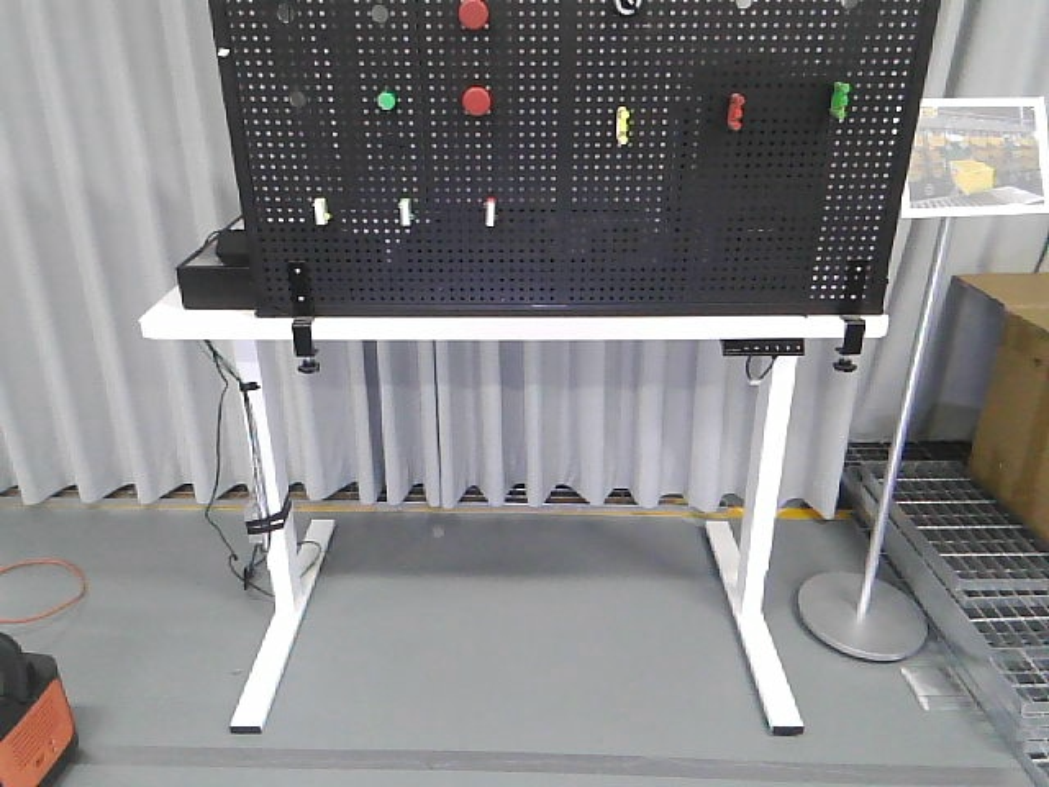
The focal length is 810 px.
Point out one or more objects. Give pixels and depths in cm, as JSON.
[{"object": "brown cardboard box", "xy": [999, 356], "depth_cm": 184.6}]
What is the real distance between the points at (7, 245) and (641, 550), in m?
1.782
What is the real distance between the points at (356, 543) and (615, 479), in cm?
72.2
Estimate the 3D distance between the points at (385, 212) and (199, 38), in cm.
93.0
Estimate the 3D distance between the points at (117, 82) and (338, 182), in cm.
101.9
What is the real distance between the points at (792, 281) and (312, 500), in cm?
152.6
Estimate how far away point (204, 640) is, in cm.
184.3
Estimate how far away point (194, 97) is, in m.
1.834
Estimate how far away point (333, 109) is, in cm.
114.4
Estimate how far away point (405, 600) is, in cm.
193.2
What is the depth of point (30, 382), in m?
2.127
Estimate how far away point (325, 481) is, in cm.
220.0
